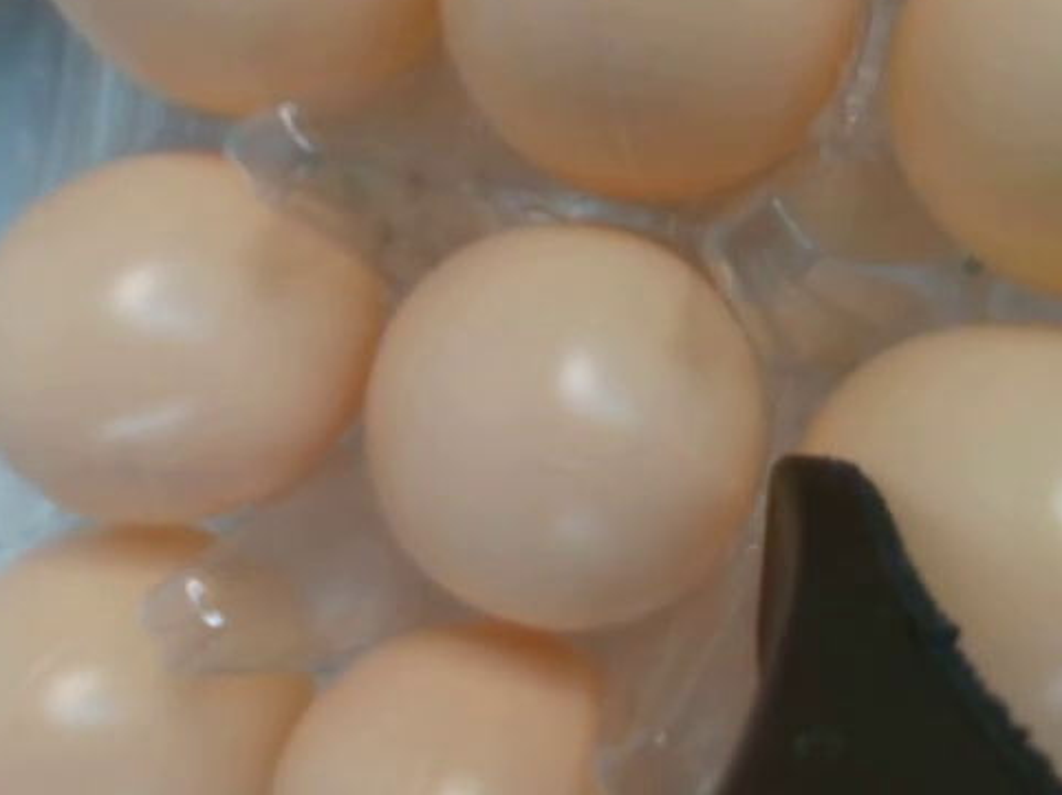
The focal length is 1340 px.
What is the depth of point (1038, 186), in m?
0.121
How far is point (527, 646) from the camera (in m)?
0.148
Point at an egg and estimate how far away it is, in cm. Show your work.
Position in the image: (168, 342)
Edges: (8, 234), (318, 460)
Span in the image = sqrt((318 - 8)^2 + (460 - 234)^2) = 384 px
Actual span ≈ 4.3 cm
Depth = focal length * actual span / span in the image = 1340 * 4.3 / 384 = 15.0 cm
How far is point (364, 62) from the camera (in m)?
0.151
